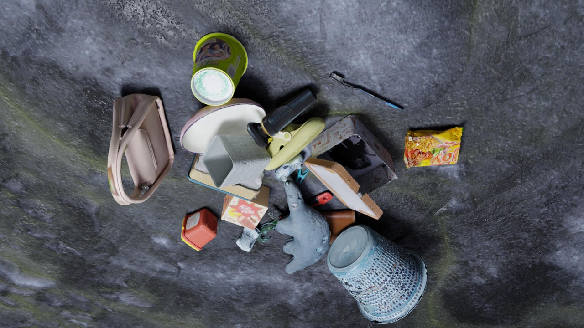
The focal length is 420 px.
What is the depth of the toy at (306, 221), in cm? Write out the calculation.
Edge pixels: (288, 180), (307, 267)
True size ≈ 23.8 cm
Size in pixels = √((307 - 288)² + (267 - 180)²) = 89 px
Depth = focal length × true size / size in pixels = 420 × 23.8 / 89 = 112.3 cm
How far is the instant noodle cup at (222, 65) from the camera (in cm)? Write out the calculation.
Edge pixels: (219, 32), (219, 105)
True size ≈ 14.2 cm
Size in pixels = 105 - 32 = 73 px
Depth = focal length × true size / size in pixels = 420 × 14.2 / 73 = 81.7 cm
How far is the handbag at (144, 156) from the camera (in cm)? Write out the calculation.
Edge pixels: (138, 93), (138, 203)
True size ≈ 23.0 cm
Size in pixels = 203 - 93 = 110 px
Depth = focal length × true size / size in pixels = 420 × 23.0 / 110 = 87.8 cm
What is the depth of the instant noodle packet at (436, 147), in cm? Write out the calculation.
Edge pixels: (404, 149), (460, 145)
True size ≈ 13.0 cm
Size in pixels = √((460 - 404)² + (149 - 145)²) = 56 px
Depth = focal length × true size / size in pixels = 420 × 13.0 / 56 = 97.5 cm
